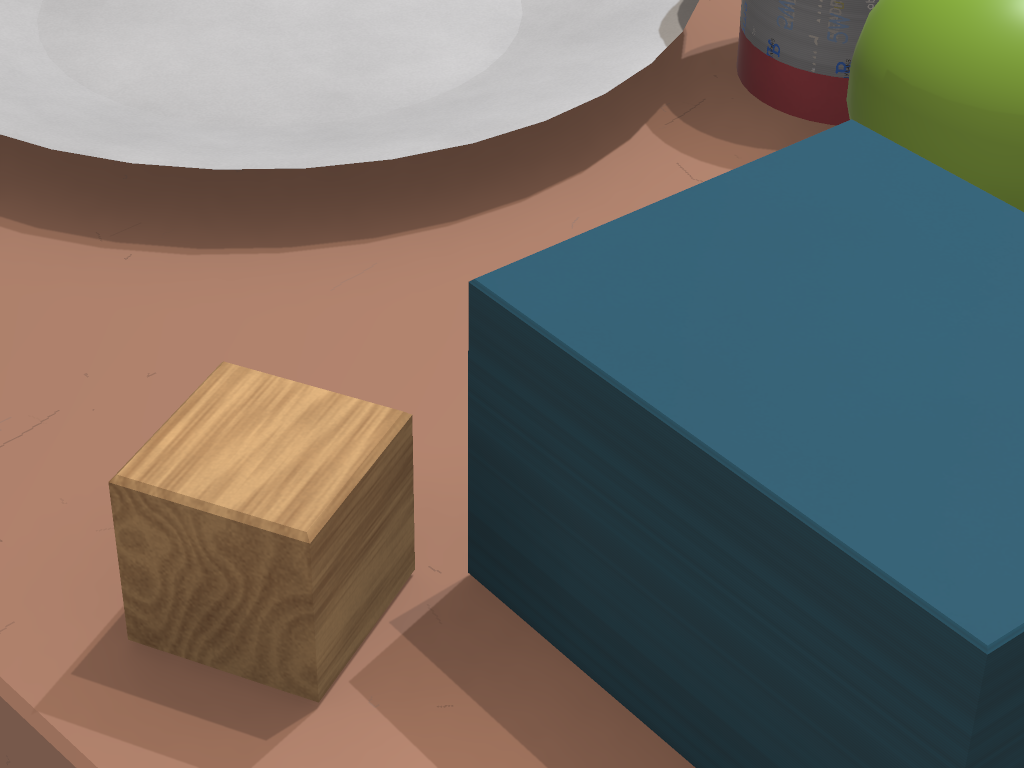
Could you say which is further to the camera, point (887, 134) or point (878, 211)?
point (887, 134)

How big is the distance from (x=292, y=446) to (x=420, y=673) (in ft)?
0.170

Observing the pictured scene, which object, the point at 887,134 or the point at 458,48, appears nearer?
the point at 887,134

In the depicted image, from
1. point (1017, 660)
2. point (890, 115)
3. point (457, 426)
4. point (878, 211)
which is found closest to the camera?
point (1017, 660)

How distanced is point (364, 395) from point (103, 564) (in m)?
0.078

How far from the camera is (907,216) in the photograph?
1.370 ft

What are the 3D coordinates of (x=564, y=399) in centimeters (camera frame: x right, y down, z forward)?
(0.9, 0.3, 38.7)

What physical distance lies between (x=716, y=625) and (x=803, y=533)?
0.121 feet

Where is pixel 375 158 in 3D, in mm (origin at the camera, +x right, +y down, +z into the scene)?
(-34, -56, 535)

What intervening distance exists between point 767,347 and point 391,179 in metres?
0.209

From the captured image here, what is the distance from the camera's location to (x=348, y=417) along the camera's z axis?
414mm

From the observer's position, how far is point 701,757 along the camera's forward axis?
15.52 inches

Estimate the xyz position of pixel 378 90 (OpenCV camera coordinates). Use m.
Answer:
(-0.037, -0.082, 0.600)

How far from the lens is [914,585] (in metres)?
0.330

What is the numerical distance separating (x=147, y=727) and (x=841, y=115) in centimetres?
28.5

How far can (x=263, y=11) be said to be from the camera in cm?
63.9

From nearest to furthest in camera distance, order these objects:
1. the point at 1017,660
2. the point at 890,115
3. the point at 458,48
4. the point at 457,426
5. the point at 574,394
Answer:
the point at 1017,660, the point at 574,394, the point at 457,426, the point at 890,115, the point at 458,48

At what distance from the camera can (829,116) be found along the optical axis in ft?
1.951

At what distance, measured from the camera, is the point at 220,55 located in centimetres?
61.6

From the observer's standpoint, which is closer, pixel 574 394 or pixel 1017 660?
pixel 1017 660

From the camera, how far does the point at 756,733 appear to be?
1.235ft

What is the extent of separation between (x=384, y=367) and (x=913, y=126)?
138 mm

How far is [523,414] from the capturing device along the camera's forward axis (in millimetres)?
400
